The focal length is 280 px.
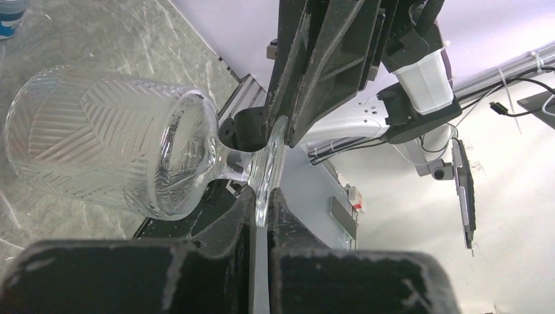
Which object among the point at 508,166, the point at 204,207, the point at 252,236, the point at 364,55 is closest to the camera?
the point at 252,236

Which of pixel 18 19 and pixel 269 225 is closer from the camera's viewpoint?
pixel 269 225

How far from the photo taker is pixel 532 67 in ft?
1.819

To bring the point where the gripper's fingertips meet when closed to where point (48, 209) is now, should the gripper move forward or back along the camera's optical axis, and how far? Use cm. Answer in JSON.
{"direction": "forward", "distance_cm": 17.0}

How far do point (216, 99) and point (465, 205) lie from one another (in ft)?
1.786

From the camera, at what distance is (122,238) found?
369 millimetres

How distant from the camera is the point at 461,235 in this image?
1309mm

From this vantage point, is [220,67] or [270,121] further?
[220,67]

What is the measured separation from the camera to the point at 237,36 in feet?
2.242

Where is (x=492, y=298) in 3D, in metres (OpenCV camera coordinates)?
(1.331, 0.863, 1.723)

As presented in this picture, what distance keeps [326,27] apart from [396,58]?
0.179 m

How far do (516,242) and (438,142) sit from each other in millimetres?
985

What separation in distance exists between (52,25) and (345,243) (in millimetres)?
805

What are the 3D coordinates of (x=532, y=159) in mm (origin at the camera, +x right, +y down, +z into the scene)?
(855, 4, 934)

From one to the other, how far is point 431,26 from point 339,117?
0.679ft

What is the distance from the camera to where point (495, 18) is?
541 millimetres

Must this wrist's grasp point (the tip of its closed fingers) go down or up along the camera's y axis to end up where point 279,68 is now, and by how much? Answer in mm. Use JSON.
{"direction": "up", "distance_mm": 62}

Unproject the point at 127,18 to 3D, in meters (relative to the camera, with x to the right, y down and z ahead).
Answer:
(-0.268, -0.252, 0.502)

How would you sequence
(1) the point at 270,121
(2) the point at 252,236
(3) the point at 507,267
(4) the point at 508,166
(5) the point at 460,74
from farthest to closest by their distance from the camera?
(3) the point at 507,267, (4) the point at 508,166, (5) the point at 460,74, (1) the point at 270,121, (2) the point at 252,236

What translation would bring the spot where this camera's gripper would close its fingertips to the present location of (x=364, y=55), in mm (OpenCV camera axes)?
(58, -79, 19)

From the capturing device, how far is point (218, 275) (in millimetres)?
45

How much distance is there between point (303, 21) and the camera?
139 millimetres

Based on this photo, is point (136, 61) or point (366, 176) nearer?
point (136, 61)

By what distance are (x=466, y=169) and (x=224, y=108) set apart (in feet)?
1.676

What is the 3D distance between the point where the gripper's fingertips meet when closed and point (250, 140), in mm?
303

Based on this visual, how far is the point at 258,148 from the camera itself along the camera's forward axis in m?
0.445

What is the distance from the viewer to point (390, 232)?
1368 millimetres
